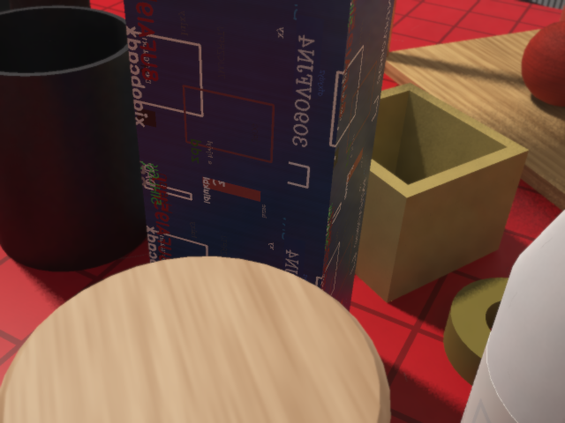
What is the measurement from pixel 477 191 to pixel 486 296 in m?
0.053

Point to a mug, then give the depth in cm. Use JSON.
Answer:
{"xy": [67, 139], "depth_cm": 30.7}

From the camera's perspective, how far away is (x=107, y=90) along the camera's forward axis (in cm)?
30.6

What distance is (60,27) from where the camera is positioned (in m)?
0.358

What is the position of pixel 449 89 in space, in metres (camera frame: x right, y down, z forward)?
(0.134, -0.098, 0.526)

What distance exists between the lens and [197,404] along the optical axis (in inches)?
4.14

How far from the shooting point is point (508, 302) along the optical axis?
150 millimetres

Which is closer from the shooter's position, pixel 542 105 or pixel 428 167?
pixel 428 167

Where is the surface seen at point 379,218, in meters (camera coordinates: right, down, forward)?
(0.048, 0.004, 0.326)

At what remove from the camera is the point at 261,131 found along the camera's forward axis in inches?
7.83

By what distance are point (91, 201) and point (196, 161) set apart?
13.6 centimetres

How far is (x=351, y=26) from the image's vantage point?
0.175 meters

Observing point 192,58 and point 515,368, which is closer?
point 515,368

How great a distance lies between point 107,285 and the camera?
0.415 feet

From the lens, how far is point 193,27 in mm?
187

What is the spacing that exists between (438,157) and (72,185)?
208mm

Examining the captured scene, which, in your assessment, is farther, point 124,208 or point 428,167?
point 428,167

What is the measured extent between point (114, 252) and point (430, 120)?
0.643ft
